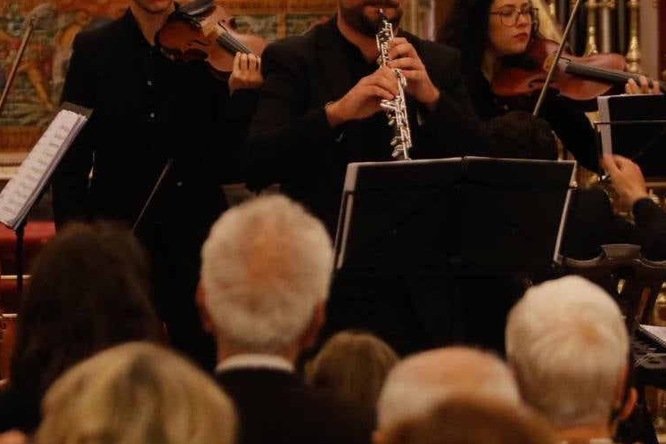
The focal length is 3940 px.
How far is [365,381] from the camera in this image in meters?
7.22

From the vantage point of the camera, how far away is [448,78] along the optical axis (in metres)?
10.0

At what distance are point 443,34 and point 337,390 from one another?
19.9 feet

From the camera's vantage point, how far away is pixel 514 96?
1297 centimetres

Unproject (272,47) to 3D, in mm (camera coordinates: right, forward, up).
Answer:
(-156, 10094, 447)

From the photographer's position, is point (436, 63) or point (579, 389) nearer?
point (579, 389)

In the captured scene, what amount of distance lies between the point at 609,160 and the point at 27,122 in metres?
4.86

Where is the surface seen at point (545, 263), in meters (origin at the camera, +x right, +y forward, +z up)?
(0.51, 9.47, -0.10)

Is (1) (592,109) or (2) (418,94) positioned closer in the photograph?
(2) (418,94)

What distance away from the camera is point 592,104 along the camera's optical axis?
13599 millimetres

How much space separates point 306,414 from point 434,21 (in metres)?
15.3

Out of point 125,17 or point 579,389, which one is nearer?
point 579,389

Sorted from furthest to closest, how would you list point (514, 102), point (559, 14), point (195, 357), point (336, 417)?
point (559, 14) → point (514, 102) → point (195, 357) → point (336, 417)

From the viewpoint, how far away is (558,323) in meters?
6.41

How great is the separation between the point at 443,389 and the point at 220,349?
111 cm

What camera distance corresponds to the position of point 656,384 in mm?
10401

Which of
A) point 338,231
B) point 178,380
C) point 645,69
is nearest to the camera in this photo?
point 178,380

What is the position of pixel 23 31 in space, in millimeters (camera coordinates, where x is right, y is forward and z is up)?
(-1281, 16266, 788)

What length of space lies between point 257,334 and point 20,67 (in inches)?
384

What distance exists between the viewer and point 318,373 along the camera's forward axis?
24.0 feet

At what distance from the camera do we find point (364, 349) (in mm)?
7273

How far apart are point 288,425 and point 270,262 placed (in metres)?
0.68

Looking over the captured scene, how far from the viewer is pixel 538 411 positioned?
21.2 ft
